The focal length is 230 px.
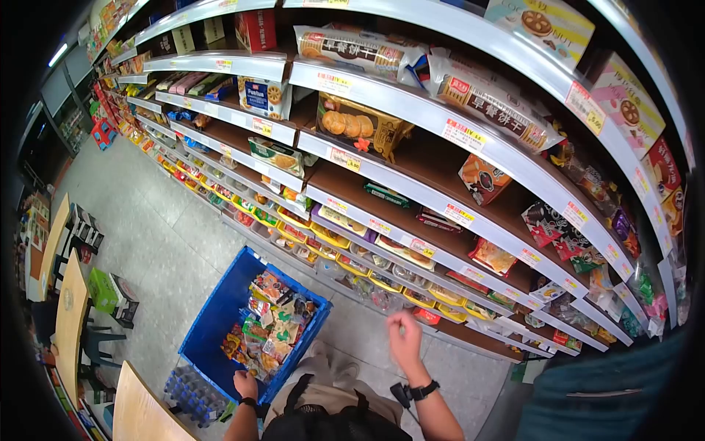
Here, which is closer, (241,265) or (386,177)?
(386,177)

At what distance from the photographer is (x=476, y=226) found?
42.7 cm

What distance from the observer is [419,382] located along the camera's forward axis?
386 mm

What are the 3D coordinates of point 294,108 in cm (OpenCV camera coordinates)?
(-15.2, -28.4, 48.4)

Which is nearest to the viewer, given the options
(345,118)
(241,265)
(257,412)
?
(345,118)

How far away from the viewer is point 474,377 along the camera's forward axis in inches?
51.25

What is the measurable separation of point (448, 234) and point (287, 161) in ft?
1.642

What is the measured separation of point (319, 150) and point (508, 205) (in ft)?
1.478

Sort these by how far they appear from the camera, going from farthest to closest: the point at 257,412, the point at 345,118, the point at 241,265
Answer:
the point at 241,265, the point at 257,412, the point at 345,118

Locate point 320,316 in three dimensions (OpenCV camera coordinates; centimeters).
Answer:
(-13.2, 33.3, 77.7)

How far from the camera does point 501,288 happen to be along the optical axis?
574 millimetres

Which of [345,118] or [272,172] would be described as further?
[272,172]

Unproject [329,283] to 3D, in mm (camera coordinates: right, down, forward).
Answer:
(-181, 379, 1452)

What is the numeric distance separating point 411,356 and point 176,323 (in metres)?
1.888

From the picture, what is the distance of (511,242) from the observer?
411 mm

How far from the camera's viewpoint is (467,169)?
423 mm

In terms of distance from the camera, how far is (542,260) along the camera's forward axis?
0.394 metres

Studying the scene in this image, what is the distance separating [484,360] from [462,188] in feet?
5.513

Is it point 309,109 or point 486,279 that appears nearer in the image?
point 309,109

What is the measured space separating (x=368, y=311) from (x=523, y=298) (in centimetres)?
107.9

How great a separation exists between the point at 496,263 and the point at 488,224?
21.5 centimetres

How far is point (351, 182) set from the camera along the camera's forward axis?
0.635 metres

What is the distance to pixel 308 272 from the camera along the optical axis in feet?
4.891
